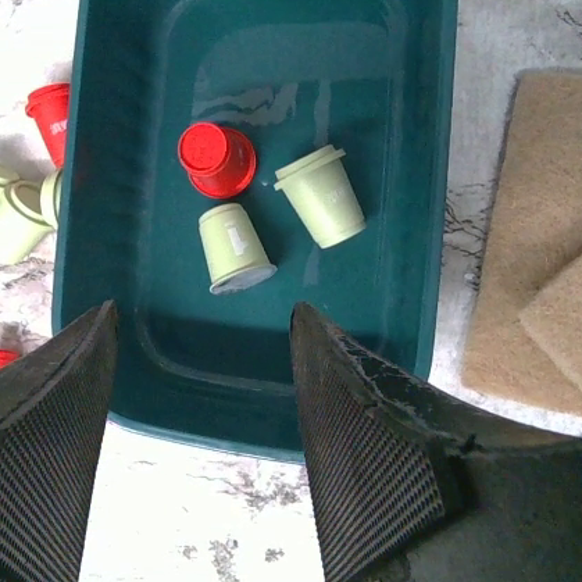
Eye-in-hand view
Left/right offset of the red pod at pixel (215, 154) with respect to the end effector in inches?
0.3 to the right
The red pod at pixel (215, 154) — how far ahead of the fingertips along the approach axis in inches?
4.5
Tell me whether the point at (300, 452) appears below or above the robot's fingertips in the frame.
below
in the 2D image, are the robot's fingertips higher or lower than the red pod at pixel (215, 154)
lower
